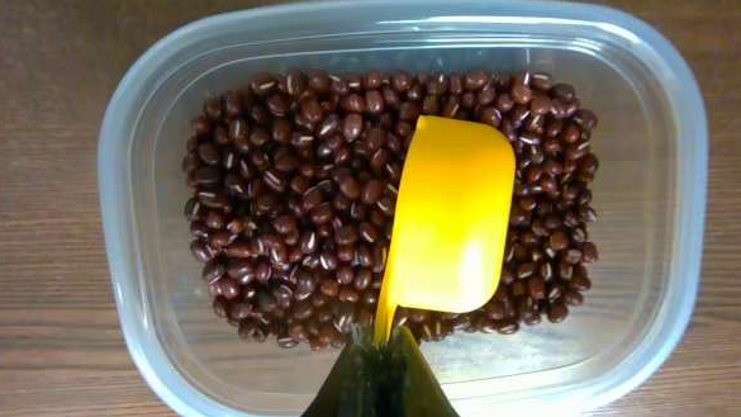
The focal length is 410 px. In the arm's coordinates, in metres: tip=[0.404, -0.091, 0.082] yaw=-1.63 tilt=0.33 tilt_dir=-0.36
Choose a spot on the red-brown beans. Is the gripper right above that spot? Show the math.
Red-brown beans: at (303, 197)
Going straight down, the gripper lands at: (367, 249)
Offset right in the image ≈ -0.023 m
Offset up in the image ≈ 0.031 m
Image right, in the arm's axes = (cos(yaw), sin(yaw)) = (cos(-1.63), sin(-1.63)) = (-0.059, -0.998)
Image up, in the arm's axes = (-sin(yaw), cos(yaw)) = (0.998, -0.059)
Move = offset right × image right + offset up × image up = -0.023 × (-0.059, -0.998) + 0.031 × (0.998, -0.059) = (0.032, 0.021) m
Goal = tip + move = (0.404, -0.091) + (0.032, 0.021) = (0.436, -0.070) m
Distance to move = √(0.032² + 0.021²) = 0.038 m
Lined up (within 0.02 m)? 0.038 ≥ 0.02, so no
